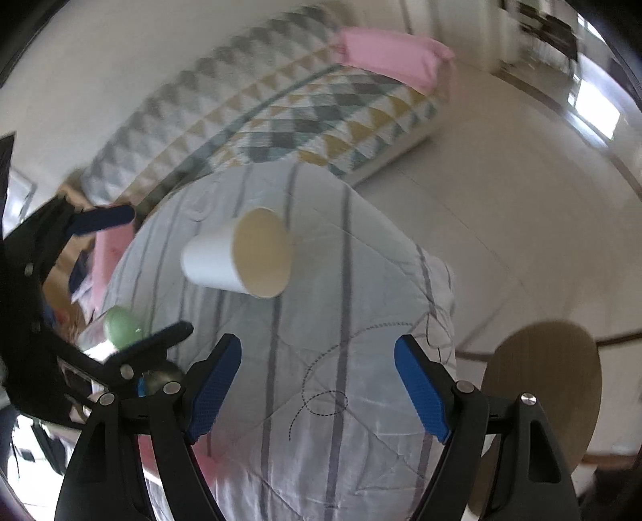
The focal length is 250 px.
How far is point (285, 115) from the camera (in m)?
0.914
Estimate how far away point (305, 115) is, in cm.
86.5
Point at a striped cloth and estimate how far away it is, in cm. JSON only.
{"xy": [317, 433], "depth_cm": 16.3}
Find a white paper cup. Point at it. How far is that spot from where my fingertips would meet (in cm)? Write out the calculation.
Where the fingertips would meet: at (318, 342), depth ≈ 12.9 cm
White paper cup: at (246, 255), depth ≈ 17.1 cm
Forward = object depth - fingertip depth = 17.1 - 12.9 = 4.2 cm
Right of the fingertips ≈ -5.1 cm
Down from the fingertips ≈ -5.0 cm
Total distance = sqrt(forward^2 + right^2 + down^2) = sqrt(4.2^2 + (-5.1)^2 + (-5.0)^2) = 8.3 cm
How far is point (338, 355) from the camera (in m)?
0.182
